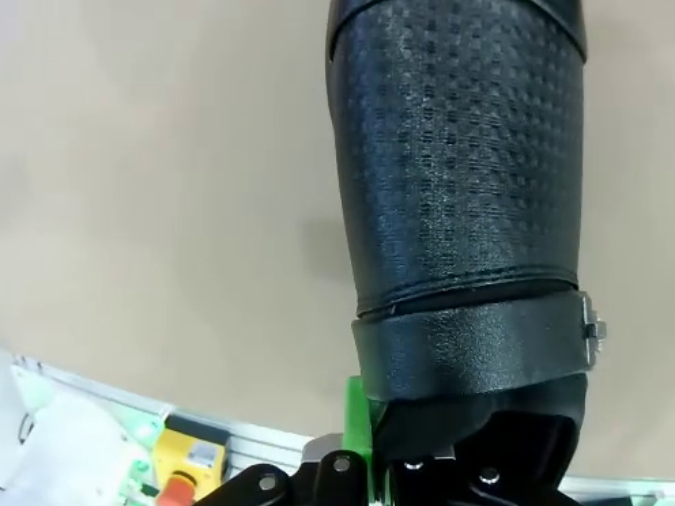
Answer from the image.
### Tell me if the spot at (491, 199) is farther away than the spot at (173, 338).
No.

### what is distance of the spot at (86, 308) to the camera
11.0 inches.

### Estimate depth: the spot at (411, 384).
4.3 inches.

